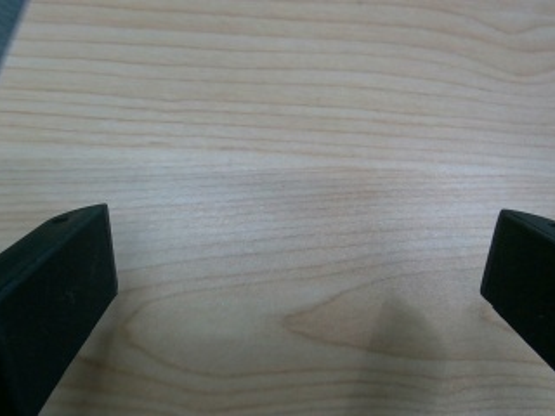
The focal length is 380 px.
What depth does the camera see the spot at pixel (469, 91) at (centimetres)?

The depth is 14.8 cm.

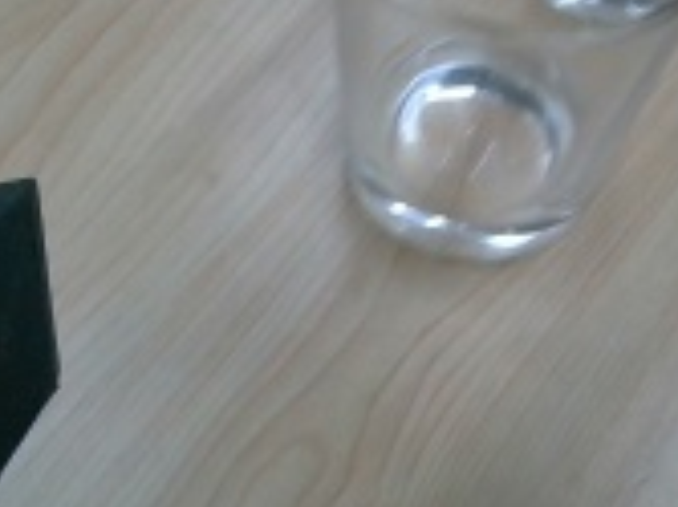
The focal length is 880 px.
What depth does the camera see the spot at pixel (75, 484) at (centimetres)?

The depth is 18.9 cm.

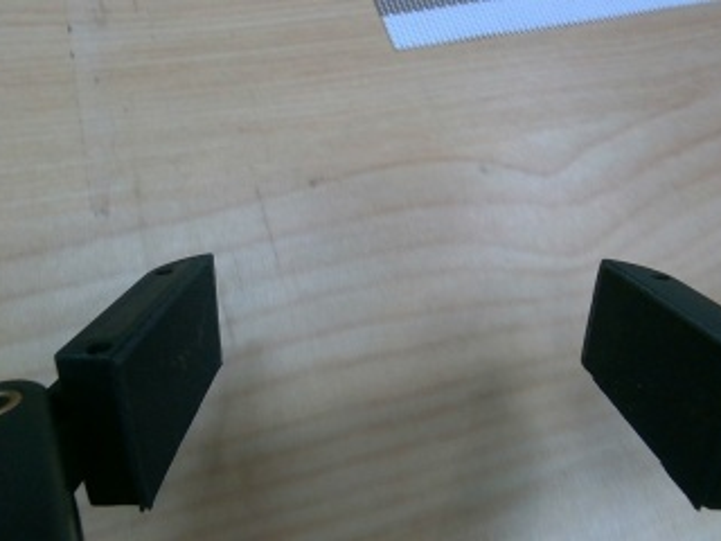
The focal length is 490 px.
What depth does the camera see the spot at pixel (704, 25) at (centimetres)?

The depth is 16.8 cm.

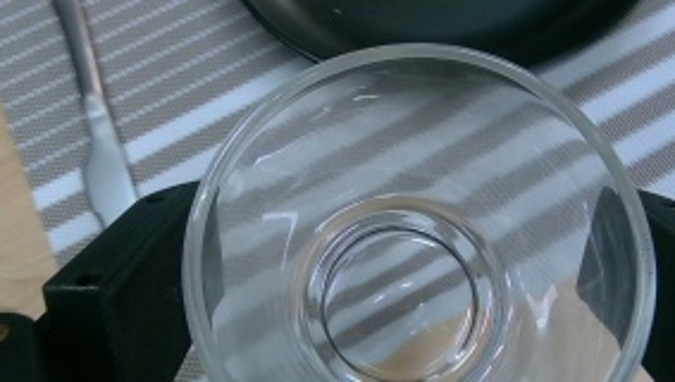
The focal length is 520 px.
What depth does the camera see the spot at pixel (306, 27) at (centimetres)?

The depth is 23.7 cm.

